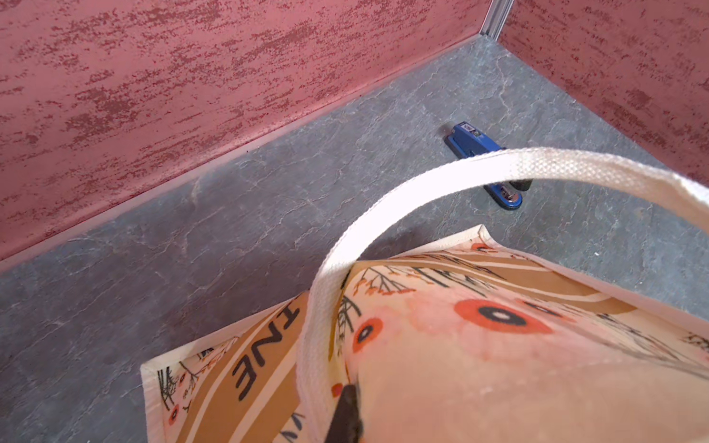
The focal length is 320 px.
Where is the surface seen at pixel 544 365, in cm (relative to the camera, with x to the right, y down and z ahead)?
(4.4, 3.1, 7.3)

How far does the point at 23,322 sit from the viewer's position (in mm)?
355

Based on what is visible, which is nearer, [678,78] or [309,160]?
[309,160]

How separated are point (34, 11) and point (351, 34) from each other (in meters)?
0.361

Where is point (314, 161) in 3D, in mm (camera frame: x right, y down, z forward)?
(-61, -87, 493)

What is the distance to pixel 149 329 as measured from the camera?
1.183 feet

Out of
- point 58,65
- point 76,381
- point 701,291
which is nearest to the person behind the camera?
point 58,65

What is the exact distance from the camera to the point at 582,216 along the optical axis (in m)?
0.484

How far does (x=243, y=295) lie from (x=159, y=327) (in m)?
0.090

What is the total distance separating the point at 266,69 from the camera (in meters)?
0.447

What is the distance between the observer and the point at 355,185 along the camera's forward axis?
478 mm

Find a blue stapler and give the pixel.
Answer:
[477, 142]

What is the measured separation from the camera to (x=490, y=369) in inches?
2.89

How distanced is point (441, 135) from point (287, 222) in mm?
295

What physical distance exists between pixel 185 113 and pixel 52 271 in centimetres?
22.8

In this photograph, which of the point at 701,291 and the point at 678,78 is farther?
the point at 678,78

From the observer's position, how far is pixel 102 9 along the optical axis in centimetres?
29.7

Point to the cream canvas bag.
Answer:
(484, 379)

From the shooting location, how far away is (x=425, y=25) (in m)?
0.600
